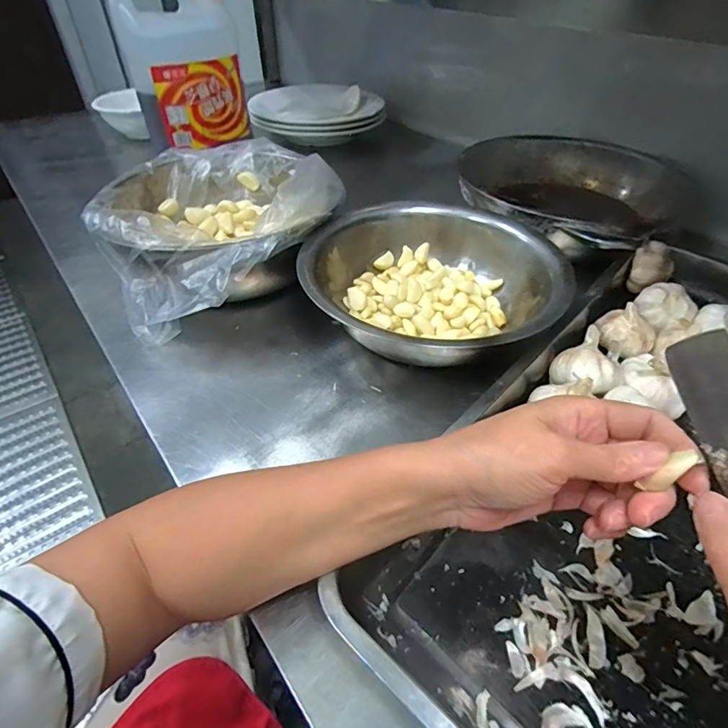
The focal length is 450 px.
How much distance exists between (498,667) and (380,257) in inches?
17.69

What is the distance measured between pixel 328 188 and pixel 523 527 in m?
0.472

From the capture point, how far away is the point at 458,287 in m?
0.534

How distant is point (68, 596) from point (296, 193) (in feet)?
1.399

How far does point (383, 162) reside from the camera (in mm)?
1016

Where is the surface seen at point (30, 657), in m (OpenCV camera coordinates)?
(-0.157, 0.138, 0.212)

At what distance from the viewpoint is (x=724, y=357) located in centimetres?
18.6

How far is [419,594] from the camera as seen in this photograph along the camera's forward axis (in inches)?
12.28

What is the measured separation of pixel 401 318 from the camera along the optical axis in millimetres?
507

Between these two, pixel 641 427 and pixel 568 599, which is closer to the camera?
pixel 641 427

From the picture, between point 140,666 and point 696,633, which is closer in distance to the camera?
point 696,633

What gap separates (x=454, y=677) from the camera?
277mm

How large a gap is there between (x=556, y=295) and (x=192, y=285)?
1.197ft

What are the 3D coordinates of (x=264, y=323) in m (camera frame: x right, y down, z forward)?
(-0.119, -0.049, 0.544)

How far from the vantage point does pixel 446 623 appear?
300mm

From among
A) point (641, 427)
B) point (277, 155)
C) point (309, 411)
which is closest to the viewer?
point (641, 427)

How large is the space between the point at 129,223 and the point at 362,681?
0.475 m

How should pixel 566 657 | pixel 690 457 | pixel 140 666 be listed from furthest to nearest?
pixel 140 666
pixel 566 657
pixel 690 457

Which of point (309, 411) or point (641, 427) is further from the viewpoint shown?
point (309, 411)

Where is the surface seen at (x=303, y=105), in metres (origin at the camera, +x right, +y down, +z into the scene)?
(-0.147, -0.631, 1.104)

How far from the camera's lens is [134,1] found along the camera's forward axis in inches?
27.74

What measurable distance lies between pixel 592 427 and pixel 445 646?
170 millimetres

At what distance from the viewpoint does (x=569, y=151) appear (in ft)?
2.389
